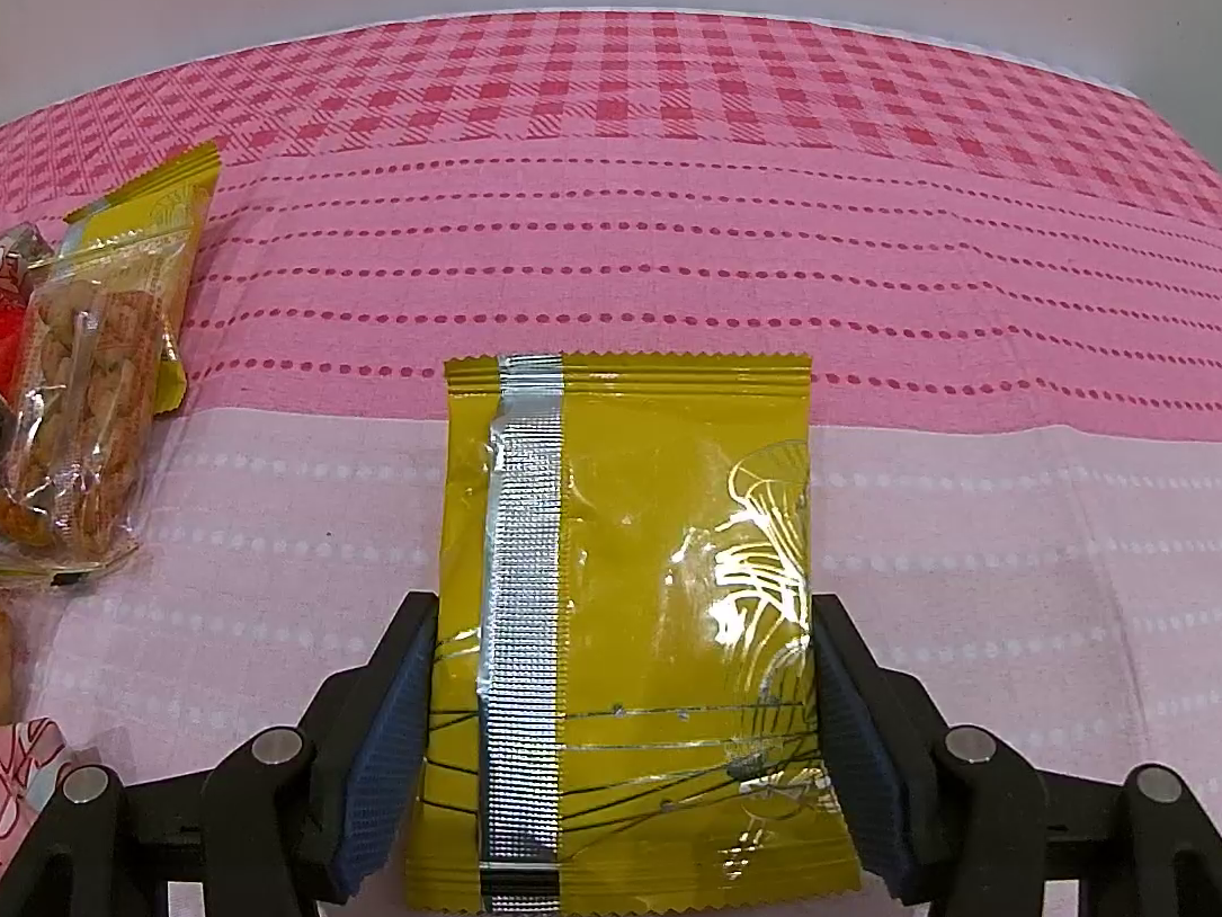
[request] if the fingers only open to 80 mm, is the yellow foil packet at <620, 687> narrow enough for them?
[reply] Yes.
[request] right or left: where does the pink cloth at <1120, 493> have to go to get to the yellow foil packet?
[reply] left
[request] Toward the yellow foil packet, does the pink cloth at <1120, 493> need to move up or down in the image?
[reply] down
